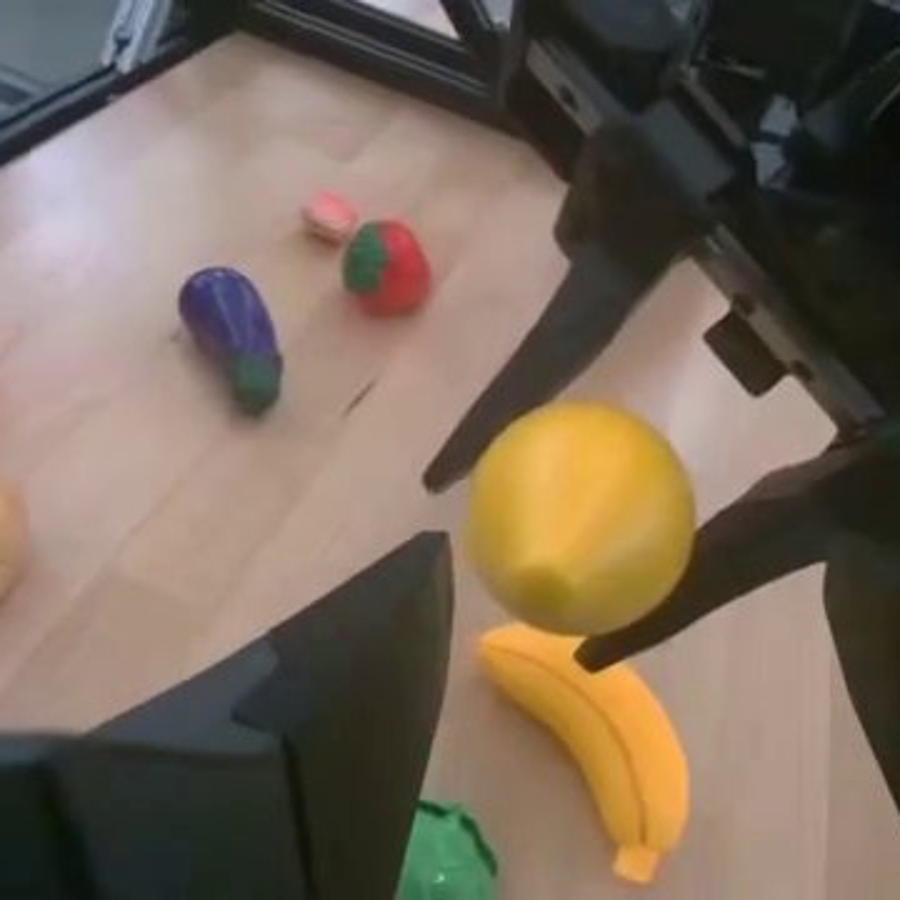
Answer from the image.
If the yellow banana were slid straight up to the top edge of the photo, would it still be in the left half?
no
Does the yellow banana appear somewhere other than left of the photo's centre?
yes
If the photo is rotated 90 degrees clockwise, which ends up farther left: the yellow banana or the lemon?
the yellow banana
